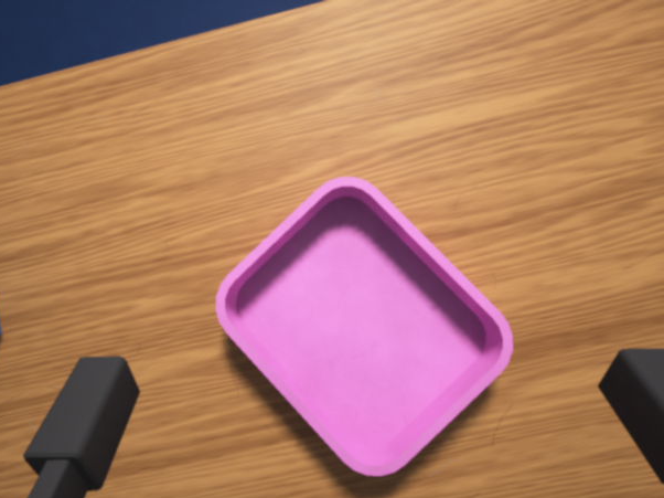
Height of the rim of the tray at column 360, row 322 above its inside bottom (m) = 0.023
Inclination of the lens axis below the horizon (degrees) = 84
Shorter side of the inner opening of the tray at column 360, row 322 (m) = 0.096
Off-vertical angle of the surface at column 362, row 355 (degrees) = 90
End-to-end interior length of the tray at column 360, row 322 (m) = 0.118
